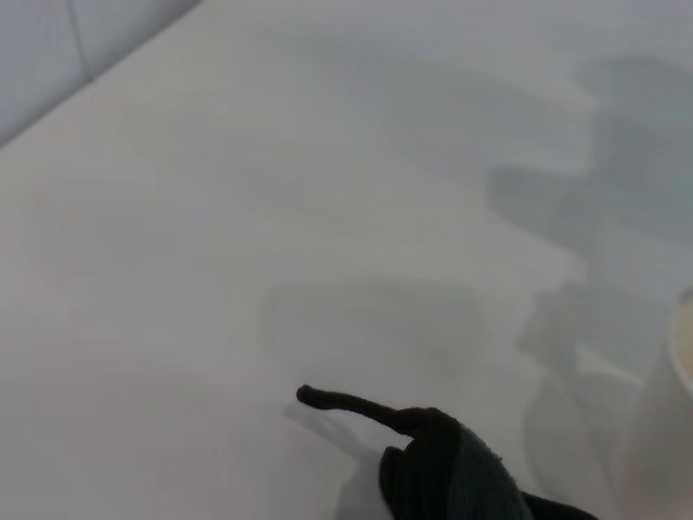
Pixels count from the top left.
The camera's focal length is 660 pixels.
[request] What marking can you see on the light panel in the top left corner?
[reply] A thin dark line
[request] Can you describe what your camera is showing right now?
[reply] I see a mostly bare, pale surface with soft grey shadows across its right side. A dark, fabric-like object with a thin protruding strip pokes in from the bottom edge, and part of a pale rounded object shows at the right edge. A lighter panel with a dark seam line is in the top left corner.
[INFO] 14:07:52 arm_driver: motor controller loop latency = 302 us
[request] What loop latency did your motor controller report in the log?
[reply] 302 us
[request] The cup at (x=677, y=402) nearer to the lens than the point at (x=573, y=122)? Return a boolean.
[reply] true
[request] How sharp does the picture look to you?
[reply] Rather soft and slightly blurry
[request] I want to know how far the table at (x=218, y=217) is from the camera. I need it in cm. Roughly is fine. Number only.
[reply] 32
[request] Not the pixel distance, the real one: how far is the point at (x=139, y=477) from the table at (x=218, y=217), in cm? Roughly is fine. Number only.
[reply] 14
